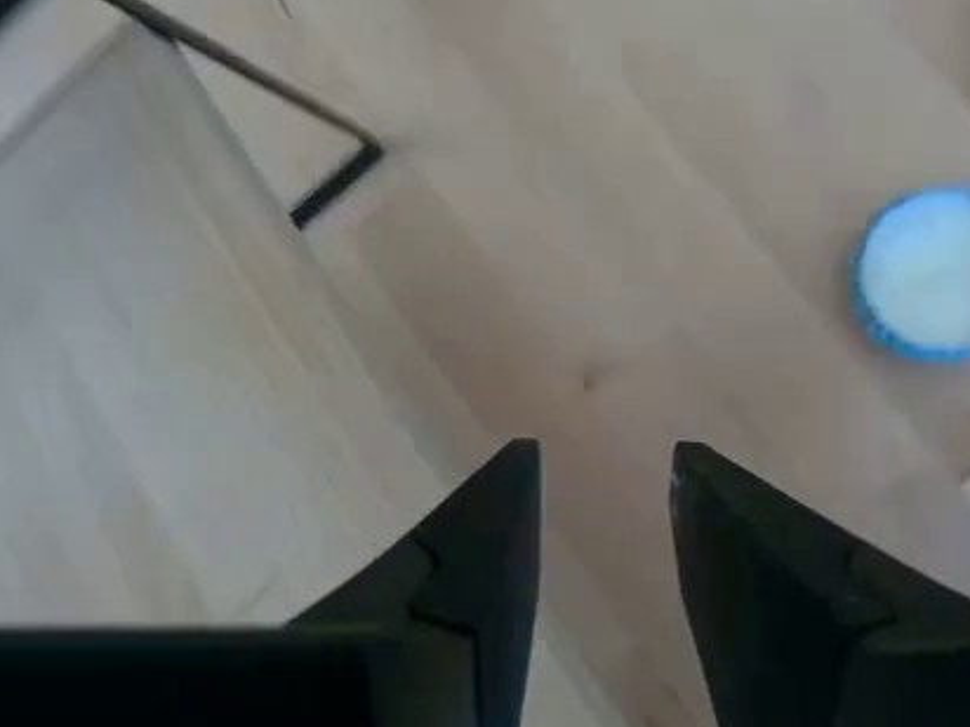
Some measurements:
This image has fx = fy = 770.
Which side would I find the pale round holder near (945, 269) on relative to my fingers, left or right?
right
Tool tip moves 0.4 metres along its heading. Still short of the pale round holder afterwards?
no
